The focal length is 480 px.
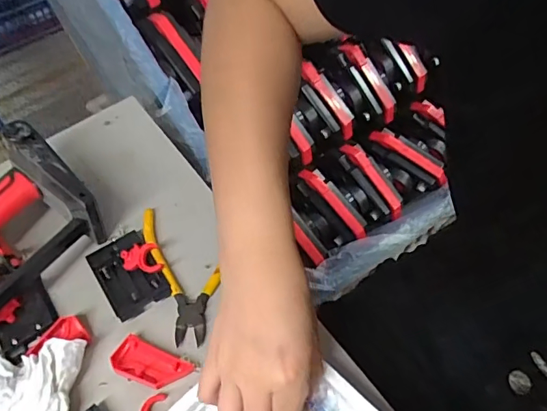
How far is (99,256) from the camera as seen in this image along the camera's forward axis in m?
0.455

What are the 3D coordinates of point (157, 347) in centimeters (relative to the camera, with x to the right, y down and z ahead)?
(-10.1, 12.4, 40.7)

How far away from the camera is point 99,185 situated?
0.515 metres

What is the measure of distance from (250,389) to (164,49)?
49.0cm

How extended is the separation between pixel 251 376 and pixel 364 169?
0.497 meters

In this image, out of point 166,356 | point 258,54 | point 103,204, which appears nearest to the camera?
point 258,54

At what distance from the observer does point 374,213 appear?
75.9 centimetres

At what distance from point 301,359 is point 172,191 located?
0.275 m

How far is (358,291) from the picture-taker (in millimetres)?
561

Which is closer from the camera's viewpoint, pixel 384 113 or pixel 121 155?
pixel 121 155

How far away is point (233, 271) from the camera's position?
32.5 centimetres

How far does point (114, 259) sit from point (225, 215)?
0.171 meters

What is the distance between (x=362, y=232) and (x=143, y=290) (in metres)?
0.387

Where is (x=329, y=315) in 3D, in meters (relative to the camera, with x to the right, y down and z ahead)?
(0.063, 0.125, 0.539)

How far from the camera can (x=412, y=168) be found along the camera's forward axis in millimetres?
776

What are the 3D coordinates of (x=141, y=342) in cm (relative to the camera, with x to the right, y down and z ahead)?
(-11.5, 12.0, 40.7)

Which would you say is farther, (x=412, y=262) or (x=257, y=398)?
(x=412, y=262)

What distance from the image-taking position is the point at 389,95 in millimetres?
752

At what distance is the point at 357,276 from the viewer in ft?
2.222

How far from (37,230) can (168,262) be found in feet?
0.481

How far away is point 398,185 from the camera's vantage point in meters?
0.772

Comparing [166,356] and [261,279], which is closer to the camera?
[261,279]

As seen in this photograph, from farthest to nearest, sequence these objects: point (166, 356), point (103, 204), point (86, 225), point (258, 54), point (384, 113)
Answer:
point (384, 113) → point (103, 204) → point (86, 225) → point (166, 356) → point (258, 54)
